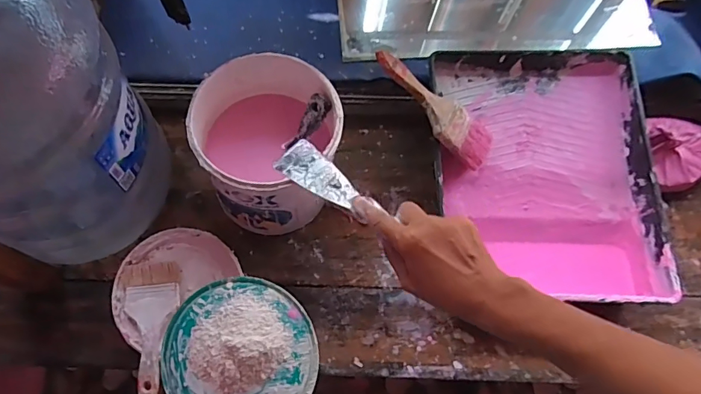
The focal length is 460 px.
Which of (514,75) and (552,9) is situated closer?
(514,75)

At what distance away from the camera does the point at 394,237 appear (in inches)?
16.08

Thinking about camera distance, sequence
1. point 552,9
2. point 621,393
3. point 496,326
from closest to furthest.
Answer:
1. point 621,393
2. point 496,326
3. point 552,9

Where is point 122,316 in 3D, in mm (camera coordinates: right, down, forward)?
(-314, 165, 581)

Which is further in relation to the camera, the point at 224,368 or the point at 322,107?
the point at 322,107

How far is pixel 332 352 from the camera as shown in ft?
2.018

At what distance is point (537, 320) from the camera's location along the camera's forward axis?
0.369 meters

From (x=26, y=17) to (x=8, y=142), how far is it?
0.101 metres

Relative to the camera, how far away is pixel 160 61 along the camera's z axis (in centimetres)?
70.8

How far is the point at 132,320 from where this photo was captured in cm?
58.0

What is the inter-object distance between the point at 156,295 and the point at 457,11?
3.468 feet

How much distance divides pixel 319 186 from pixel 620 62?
1.653 feet

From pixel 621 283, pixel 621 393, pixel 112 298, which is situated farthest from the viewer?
pixel 621 283

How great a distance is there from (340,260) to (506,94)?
1.132 ft

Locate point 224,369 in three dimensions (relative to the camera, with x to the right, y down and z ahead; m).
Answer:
(-0.125, 0.169, 0.428)

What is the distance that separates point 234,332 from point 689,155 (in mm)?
699

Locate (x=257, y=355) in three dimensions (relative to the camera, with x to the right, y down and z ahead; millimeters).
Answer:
(-92, 156, 431)

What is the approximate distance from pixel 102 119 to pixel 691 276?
79.0cm

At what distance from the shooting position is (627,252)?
2.305 feet

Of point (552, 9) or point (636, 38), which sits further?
point (552, 9)

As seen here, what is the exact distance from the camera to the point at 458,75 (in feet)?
2.375

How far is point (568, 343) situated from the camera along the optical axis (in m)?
0.355

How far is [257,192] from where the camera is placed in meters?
0.518
